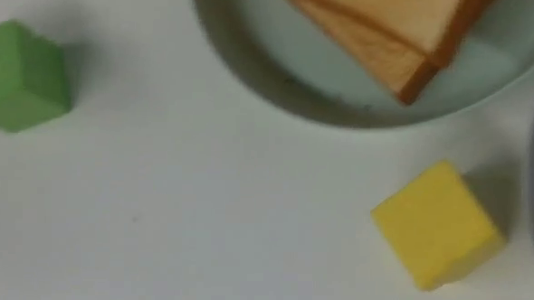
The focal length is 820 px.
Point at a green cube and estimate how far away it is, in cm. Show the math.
Pixel: (11, 62)
Edges: (0, 25), (20, 130)
Size in the image = sqrt((20 - 0)^2 + (130 - 25)^2) = 107 px
True size ≈ 5.0 cm
Distance = focal length * true size / size in the image = 820 * 5.0 / 107 = 38.3 cm
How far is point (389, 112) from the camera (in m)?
0.341
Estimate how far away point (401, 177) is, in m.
0.340
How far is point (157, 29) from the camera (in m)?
0.385
